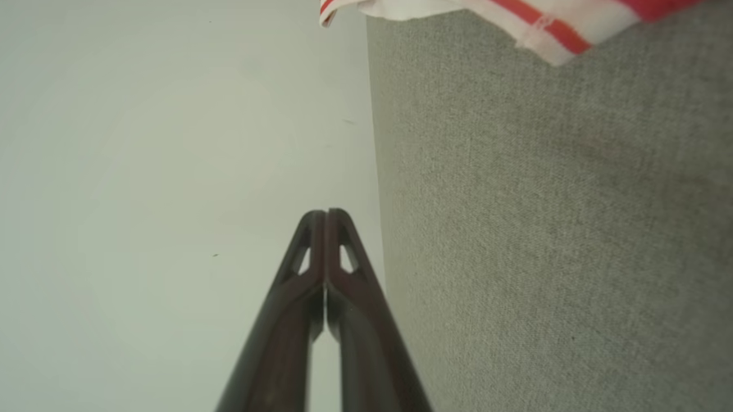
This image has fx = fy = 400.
What's the camera depth reading for the spot at pixel (2, 115)?

around 443mm

Can you see whether the spot at pixel (87, 170) or the spot at pixel (577, 77) is farther from the camera?

the spot at pixel (87, 170)

Which one is closer up, the spot at pixel (77, 106) or the spot at pixel (648, 227)?

the spot at pixel (648, 227)

Camera-to-spot at pixel (286, 2) range?

around 457mm

